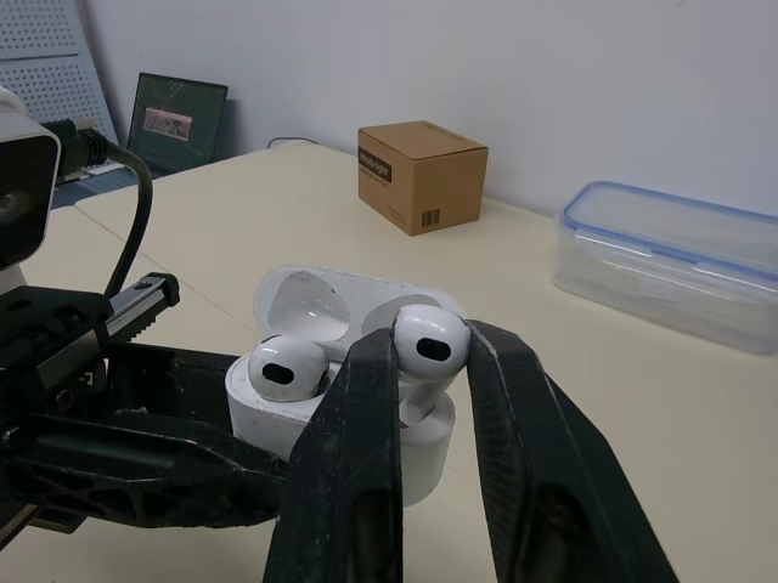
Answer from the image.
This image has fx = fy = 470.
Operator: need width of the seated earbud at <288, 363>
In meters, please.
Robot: 0.017 meters
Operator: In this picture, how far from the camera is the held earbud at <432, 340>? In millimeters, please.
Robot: 92 millimeters
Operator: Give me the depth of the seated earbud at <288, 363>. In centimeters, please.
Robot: 9.8 centimeters
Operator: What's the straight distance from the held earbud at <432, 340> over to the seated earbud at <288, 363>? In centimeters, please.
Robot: 3.0 centimeters
